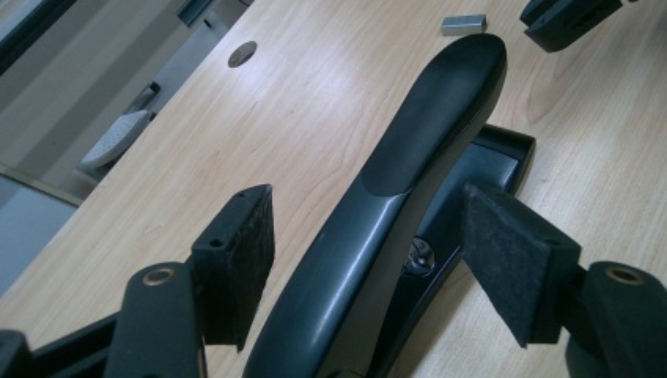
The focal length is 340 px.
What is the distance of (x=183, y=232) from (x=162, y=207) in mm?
58

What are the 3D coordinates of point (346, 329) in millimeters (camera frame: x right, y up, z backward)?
(5, -57, -138)

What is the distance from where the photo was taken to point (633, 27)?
229 millimetres

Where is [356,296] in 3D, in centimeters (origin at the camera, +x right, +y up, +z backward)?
(0.9, -4.3, -13.7)

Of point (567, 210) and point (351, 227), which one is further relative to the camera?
point (567, 210)

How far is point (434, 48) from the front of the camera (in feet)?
1.00

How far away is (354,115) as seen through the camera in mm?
309

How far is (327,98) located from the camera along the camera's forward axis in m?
0.34

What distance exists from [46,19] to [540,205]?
1.17 metres

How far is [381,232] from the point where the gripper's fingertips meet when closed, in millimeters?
31

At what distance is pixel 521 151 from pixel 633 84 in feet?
0.27

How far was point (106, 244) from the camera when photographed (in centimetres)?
38.9

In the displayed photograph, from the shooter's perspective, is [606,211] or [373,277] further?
[606,211]

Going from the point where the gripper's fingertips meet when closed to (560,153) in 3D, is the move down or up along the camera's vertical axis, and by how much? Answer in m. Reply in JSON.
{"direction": "up", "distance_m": 0.029}

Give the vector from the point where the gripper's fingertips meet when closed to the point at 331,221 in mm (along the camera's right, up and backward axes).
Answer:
(-11, -7, -41)

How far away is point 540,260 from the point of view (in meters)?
0.07

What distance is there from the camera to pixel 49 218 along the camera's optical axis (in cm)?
120.3

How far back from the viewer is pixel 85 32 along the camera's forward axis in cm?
119.8

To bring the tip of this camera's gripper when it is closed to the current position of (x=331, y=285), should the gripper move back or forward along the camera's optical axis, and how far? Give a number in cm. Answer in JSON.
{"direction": "forward", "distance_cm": 2.6}

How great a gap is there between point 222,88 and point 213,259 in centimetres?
42.0

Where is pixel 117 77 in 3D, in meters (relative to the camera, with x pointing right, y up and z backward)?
(-0.846, 0.431, -1.321)

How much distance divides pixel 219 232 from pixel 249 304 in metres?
0.02

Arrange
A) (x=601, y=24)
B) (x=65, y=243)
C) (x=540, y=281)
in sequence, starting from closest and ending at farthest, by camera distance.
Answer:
1. (x=540, y=281)
2. (x=601, y=24)
3. (x=65, y=243)

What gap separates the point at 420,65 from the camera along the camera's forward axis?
0.995ft

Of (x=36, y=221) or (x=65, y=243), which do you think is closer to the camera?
(x=65, y=243)

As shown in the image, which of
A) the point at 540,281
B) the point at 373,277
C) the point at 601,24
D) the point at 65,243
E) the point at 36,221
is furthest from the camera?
the point at 36,221

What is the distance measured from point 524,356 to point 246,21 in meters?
0.54
